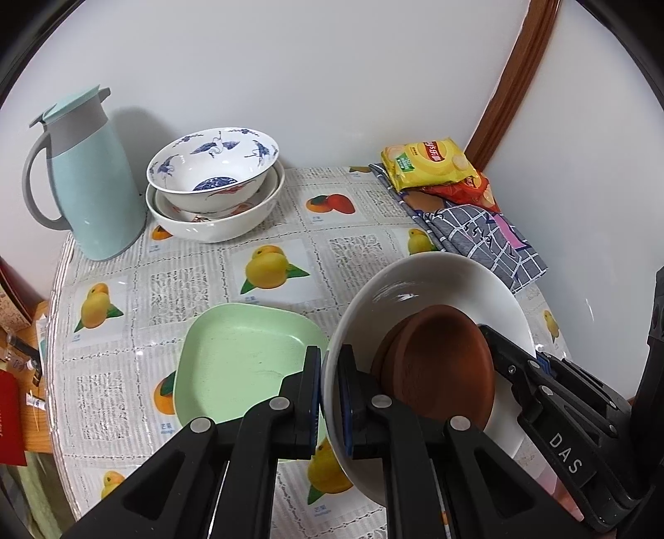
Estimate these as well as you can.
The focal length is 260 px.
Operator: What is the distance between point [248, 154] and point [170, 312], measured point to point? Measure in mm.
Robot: 257mm
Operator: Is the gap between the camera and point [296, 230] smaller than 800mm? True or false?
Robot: True
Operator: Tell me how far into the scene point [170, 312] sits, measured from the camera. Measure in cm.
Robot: 25.5cm
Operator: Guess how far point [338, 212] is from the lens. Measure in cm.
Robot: 40.2cm
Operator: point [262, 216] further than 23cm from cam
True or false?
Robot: True
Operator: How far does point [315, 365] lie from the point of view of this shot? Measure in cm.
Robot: 9.6cm
